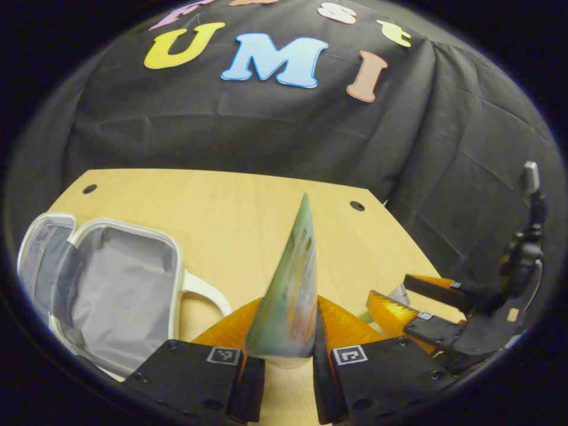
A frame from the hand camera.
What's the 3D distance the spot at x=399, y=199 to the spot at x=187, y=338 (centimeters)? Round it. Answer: 122
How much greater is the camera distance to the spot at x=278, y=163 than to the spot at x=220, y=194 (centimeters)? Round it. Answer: 35
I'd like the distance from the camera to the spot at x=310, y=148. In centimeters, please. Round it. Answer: 87
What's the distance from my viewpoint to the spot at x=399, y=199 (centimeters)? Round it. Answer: 101
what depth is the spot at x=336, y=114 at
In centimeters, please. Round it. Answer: 76
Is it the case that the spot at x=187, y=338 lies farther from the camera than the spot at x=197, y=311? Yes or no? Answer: No.
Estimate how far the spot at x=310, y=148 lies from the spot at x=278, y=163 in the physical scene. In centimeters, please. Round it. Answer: 18
